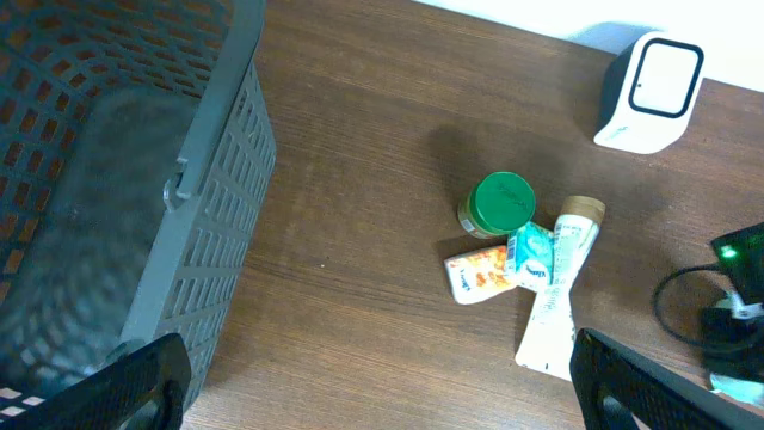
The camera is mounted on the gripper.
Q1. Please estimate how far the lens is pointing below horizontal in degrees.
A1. 80 deg

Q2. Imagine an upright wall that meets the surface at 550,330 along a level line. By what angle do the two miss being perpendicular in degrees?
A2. 18 deg

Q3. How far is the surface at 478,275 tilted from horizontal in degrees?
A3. 5 deg

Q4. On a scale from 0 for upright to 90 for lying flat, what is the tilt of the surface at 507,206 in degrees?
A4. 88 deg

